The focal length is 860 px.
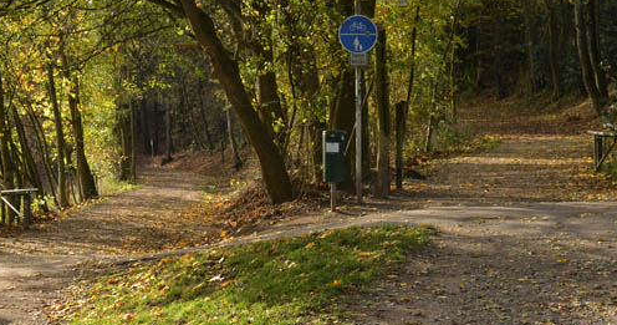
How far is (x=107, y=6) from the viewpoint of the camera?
18.9 meters

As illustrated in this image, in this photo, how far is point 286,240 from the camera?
38.3ft

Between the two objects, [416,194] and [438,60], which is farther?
[438,60]

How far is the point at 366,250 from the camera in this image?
33.6ft

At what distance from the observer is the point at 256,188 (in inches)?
833

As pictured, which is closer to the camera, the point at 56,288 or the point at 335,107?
the point at 56,288

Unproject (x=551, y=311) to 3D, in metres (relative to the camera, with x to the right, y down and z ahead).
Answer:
(2.09, 1.29, 7.76)

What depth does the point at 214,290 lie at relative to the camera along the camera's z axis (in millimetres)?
9843

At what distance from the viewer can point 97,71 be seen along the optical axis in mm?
31247

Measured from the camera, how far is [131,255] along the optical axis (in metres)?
15.1

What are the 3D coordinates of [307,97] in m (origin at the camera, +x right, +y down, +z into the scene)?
(-0.02, -1.29, 17.13)

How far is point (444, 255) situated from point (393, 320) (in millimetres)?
2302

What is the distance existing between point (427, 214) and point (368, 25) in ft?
10.1

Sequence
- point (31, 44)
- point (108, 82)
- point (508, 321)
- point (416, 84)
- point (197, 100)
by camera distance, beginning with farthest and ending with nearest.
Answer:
point (197, 100) > point (108, 82) > point (416, 84) > point (31, 44) > point (508, 321)

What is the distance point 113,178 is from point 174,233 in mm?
22675

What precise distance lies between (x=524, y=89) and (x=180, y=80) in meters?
21.5

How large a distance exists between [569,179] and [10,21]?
40.9 ft

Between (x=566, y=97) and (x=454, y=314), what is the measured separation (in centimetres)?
4043

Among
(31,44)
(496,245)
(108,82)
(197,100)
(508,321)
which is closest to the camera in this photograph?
(508,321)

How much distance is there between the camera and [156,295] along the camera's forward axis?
10.3m

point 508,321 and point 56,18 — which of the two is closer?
point 508,321

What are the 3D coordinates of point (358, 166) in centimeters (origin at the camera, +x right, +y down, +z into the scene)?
(84, 6, 1474)

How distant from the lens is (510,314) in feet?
25.5
